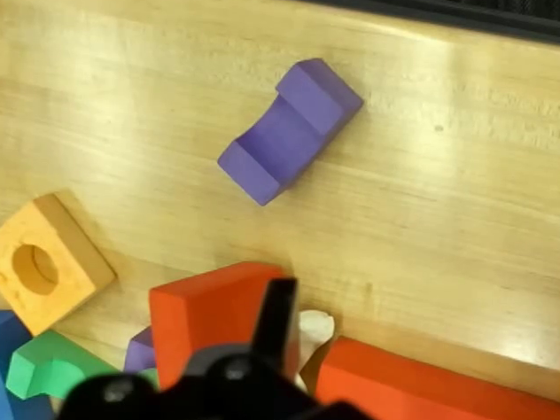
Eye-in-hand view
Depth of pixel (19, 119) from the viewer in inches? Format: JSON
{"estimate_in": 18.7}
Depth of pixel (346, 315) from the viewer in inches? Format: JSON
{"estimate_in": 16.3}
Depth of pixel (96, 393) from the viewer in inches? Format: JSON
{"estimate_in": 4.1}
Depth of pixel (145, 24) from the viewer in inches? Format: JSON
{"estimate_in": 16.3}
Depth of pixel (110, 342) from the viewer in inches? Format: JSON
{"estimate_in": 19.9}
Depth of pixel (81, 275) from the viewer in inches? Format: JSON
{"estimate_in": 18.4}
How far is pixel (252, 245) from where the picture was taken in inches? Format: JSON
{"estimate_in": 16.8}
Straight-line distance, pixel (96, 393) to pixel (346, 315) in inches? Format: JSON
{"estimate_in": 12.6}
